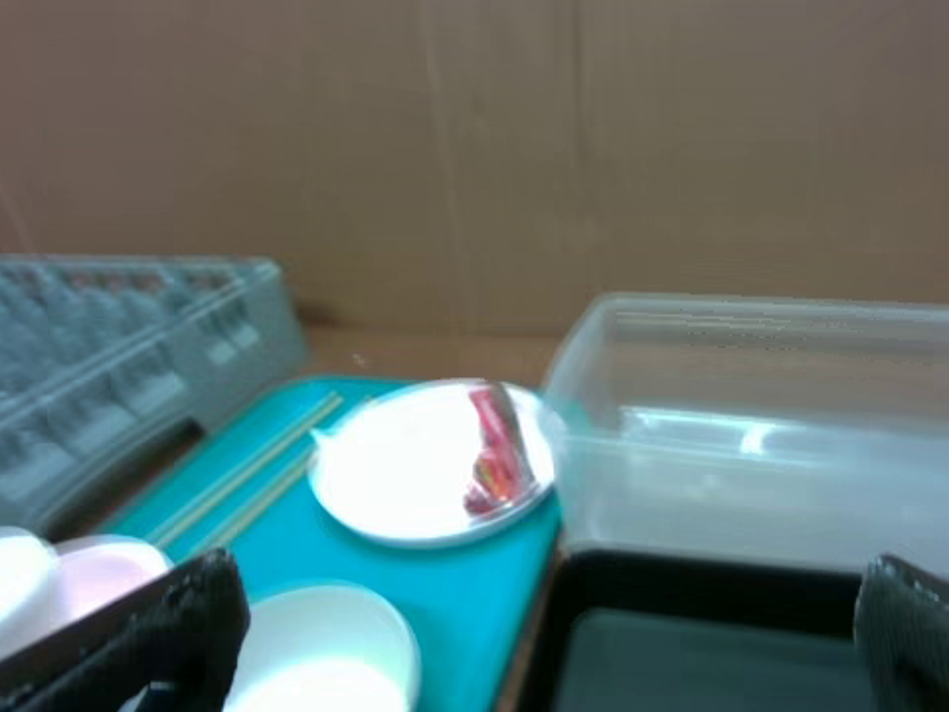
- The teal tray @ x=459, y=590 within 0.42m of the fingers' ends?
- Yep
